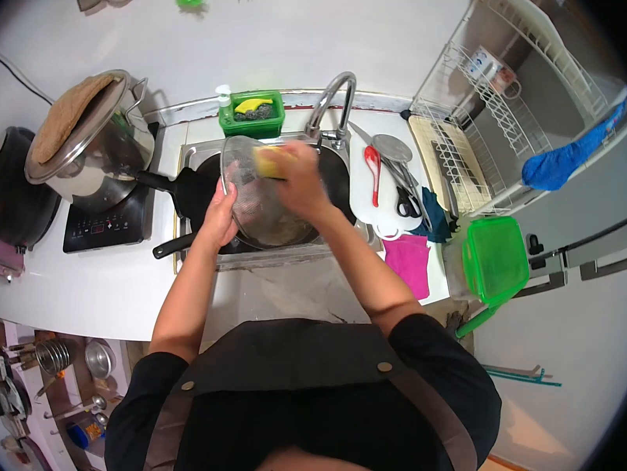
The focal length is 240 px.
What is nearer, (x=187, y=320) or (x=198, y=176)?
(x=187, y=320)

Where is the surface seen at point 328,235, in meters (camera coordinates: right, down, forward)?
(0.022, 0.000, 0.371)

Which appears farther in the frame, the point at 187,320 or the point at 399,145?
the point at 399,145

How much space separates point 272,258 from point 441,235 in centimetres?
43.6

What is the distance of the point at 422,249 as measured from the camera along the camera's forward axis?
545 mm

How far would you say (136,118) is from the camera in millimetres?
353

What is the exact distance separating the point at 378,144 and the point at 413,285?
358 millimetres

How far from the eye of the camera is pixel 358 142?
0.611 meters

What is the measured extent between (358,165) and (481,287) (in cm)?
41.3

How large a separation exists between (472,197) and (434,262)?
0.224m

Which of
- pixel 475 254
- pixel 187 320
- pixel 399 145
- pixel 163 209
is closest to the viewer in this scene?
pixel 187 320

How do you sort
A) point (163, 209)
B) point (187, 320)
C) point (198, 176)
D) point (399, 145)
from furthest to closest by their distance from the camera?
1. point (399, 145)
2. point (198, 176)
3. point (163, 209)
4. point (187, 320)

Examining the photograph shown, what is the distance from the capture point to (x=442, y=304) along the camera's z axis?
1414mm

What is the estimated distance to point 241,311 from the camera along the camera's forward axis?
451mm

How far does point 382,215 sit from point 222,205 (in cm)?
35.9

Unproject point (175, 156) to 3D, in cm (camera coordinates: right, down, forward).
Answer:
(-36.0, -21.2, 53.4)

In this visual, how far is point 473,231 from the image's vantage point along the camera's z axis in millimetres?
425

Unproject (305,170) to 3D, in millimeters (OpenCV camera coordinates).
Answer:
(-12, -100, 365)

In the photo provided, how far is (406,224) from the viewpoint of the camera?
1.803 ft

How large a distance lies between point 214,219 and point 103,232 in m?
0.299

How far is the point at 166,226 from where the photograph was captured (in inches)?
18.82

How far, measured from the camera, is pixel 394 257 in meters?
0.529
